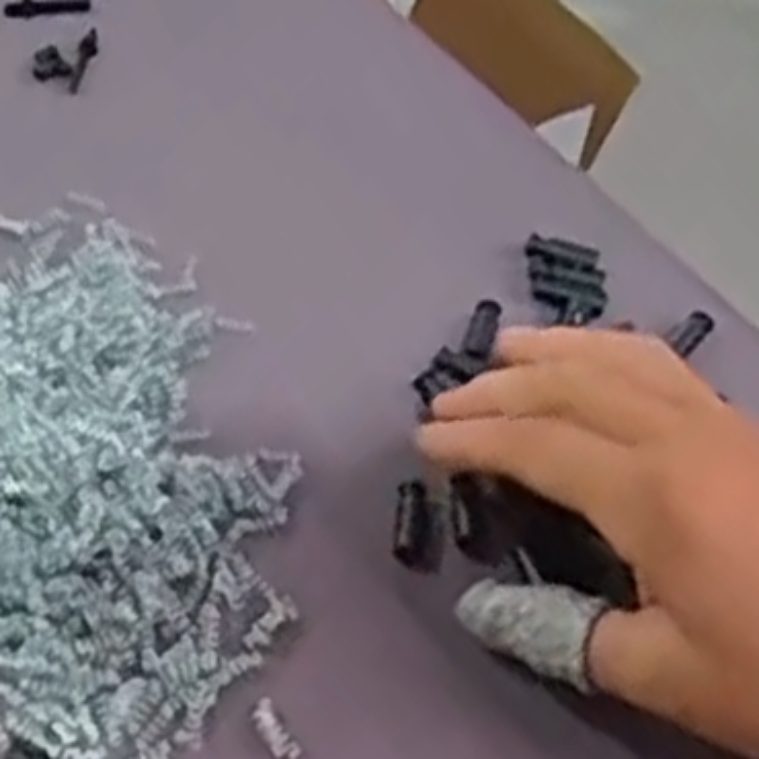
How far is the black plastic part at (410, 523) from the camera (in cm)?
42.4
